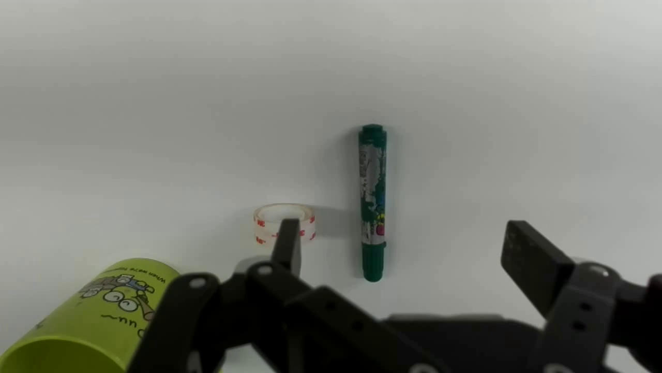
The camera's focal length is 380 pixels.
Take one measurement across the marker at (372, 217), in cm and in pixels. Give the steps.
True span ≈ 12.1 cm
Edges: (372, 124), (372, 281)
Span in pixels = 281 - 124 = 157 px
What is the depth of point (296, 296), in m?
0.10
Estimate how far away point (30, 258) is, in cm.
29.8
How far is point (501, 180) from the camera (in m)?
0.28
